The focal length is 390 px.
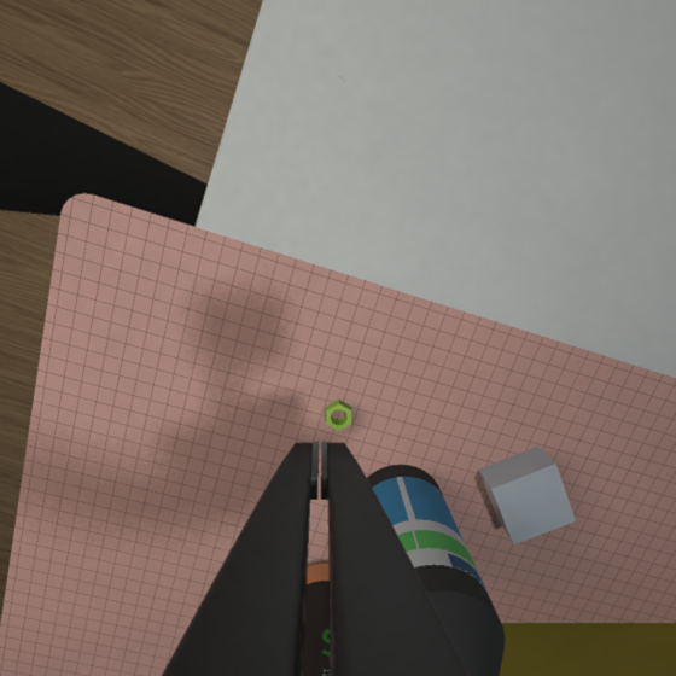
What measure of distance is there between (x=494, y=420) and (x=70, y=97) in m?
1.081

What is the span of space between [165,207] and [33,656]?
46.4 cm

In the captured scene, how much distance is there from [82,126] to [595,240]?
1.369 ft

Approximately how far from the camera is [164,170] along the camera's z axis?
0.504 metres

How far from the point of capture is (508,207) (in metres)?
0.234

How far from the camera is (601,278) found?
24.5 centimetres

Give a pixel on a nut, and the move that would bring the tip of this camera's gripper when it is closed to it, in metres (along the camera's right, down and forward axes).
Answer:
(341, 421), offset (0.008, 0.016, 0.122)

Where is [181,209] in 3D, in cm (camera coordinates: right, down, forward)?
(-22.4, -18.4, 56.4)

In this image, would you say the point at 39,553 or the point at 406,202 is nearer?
the point at 406,202

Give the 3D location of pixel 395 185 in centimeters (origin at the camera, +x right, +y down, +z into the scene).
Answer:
(3.3, -8.9, 23.0)

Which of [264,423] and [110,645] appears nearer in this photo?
[264,423]

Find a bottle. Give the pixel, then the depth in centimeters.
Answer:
(442,564), 18.7 centimeters

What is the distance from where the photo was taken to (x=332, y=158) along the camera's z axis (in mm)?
225

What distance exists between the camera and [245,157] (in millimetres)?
224

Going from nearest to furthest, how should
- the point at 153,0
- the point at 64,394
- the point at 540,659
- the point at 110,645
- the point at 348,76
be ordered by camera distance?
1. the point at 348,76
2. the point at 64,394
3. the point at 540,659
4. the point at 110,645
5. the point at 153,0

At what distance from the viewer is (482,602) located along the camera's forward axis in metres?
0.174

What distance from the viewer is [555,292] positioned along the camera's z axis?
0.810 ft

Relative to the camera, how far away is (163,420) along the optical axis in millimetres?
259

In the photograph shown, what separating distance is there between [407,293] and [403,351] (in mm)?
37

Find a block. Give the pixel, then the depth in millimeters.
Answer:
(528, 494), 253 millimeters
